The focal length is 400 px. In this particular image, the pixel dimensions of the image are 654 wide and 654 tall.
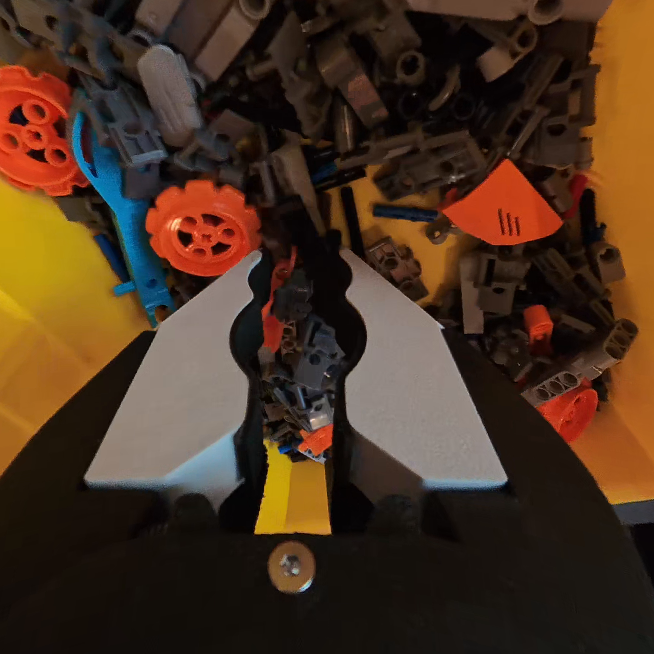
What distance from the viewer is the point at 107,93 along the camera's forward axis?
10.4 centimetres

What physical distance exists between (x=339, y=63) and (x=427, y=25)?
0.027 meters

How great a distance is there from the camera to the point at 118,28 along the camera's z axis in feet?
0.321

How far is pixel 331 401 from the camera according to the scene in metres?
0.190

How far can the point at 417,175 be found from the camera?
0.417 feet

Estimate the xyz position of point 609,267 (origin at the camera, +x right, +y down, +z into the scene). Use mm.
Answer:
(100, -22, 147)

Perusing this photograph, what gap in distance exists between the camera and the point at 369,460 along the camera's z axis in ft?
0.237

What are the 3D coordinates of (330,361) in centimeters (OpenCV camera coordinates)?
(0.1, 1.3, 16.8)

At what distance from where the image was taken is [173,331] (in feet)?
0.306

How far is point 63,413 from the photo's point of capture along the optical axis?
0.074 m

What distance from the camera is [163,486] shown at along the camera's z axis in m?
0.065

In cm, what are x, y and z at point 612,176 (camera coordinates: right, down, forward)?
(9.0, -4.9, 12.9)

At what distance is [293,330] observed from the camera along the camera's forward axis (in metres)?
0.162

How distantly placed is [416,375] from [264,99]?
9.1cm

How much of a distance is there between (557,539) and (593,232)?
0.413ft

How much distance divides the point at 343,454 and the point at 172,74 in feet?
0.338

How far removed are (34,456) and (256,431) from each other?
0.038 metres

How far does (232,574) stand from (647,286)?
153mm
